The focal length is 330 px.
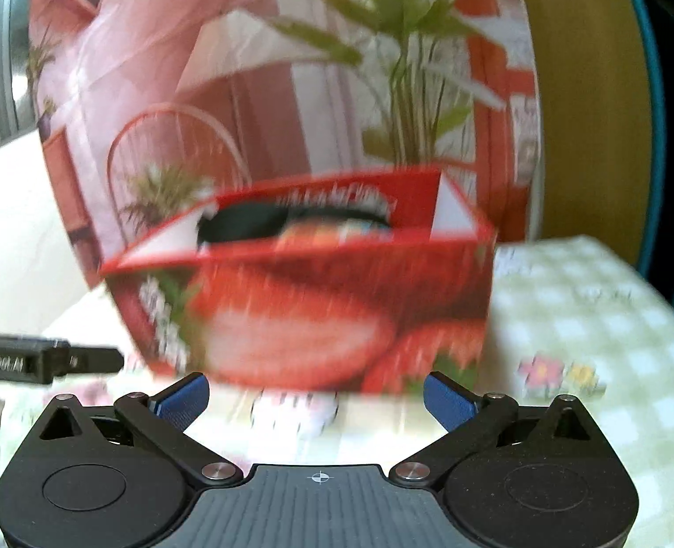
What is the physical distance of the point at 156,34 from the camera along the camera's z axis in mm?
450

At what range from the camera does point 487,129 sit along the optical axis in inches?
17.71

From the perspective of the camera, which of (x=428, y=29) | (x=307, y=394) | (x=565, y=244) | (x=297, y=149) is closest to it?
(x=307, y=394)

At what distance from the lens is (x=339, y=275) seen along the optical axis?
0.196m

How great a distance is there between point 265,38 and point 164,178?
34.2 cm

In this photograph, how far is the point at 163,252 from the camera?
1.047ft

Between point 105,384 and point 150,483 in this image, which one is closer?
point 150,483

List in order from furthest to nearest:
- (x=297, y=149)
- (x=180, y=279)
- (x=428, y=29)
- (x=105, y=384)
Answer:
1. (x=297, y=149)
2. (x=428, y=29)
3. (x=105, y=384)
4. (x=180, y=279)

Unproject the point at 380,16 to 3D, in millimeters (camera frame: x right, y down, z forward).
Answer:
(73, -402, 397)

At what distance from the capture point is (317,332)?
22.0 cm

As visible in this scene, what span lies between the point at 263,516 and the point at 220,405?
24.0 centimetres

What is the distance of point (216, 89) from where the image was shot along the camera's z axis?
1.594 ft

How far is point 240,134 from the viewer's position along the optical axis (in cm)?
52.4

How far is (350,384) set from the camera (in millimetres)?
239

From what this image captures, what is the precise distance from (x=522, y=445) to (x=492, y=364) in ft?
0.715

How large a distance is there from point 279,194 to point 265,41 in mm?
285

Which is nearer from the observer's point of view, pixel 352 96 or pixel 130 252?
pixel 130 252

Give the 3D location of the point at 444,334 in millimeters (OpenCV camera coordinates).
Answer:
(70, 38, 203)

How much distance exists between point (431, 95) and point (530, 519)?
540 mm

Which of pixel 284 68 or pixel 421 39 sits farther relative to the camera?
pixel 284 68

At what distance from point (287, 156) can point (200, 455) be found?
54.5cm

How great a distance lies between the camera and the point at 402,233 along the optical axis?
404 mm

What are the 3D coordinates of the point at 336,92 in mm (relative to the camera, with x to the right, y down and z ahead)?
(3, -293, 477)
